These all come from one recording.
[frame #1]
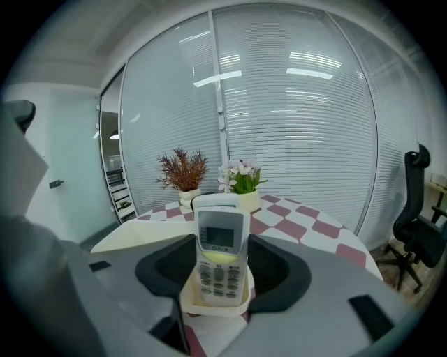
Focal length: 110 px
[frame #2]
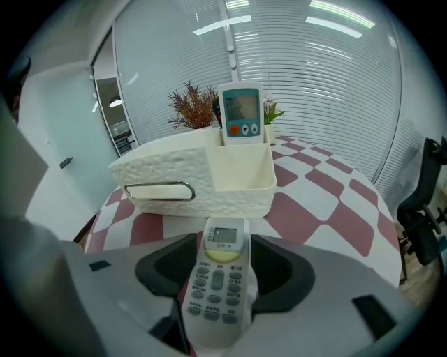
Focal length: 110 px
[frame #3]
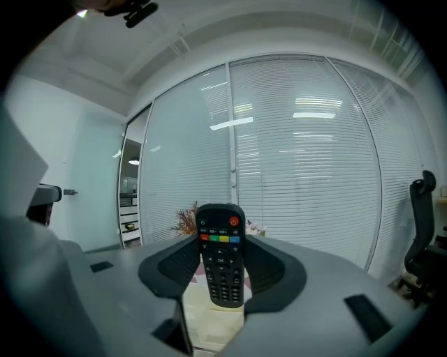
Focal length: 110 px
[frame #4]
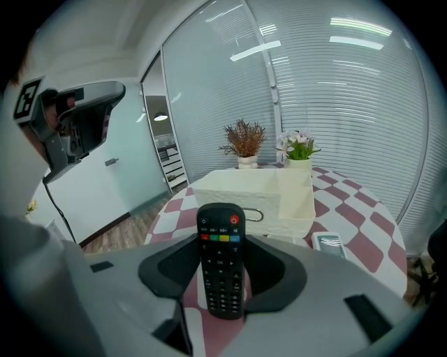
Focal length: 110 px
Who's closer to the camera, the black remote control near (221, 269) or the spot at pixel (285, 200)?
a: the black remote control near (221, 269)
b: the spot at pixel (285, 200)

a

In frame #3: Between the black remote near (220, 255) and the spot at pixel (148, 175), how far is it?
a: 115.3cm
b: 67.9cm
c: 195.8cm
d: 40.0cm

a

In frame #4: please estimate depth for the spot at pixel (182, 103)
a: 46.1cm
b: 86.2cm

b

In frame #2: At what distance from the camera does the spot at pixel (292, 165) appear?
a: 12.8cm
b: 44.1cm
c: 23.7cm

c

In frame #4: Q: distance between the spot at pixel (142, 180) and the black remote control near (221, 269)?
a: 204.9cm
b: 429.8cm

a

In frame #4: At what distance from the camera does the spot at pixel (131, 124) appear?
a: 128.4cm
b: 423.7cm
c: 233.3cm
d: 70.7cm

a

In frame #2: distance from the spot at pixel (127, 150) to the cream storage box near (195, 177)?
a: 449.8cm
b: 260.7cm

b

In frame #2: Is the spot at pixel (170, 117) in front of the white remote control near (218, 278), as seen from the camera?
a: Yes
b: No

b

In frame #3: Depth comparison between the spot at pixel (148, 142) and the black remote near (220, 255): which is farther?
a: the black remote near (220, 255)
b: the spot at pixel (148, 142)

b

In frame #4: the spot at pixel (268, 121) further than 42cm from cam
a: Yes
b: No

a

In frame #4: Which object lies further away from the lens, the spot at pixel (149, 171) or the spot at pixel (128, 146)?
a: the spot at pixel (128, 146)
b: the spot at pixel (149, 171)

b

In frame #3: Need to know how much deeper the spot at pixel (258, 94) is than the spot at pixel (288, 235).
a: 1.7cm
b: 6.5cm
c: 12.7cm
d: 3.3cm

c

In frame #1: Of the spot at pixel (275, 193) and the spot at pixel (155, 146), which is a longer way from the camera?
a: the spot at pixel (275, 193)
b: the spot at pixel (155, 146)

b

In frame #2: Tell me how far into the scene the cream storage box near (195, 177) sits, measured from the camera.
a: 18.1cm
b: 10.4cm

b

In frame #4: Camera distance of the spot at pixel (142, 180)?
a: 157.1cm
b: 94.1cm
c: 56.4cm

a

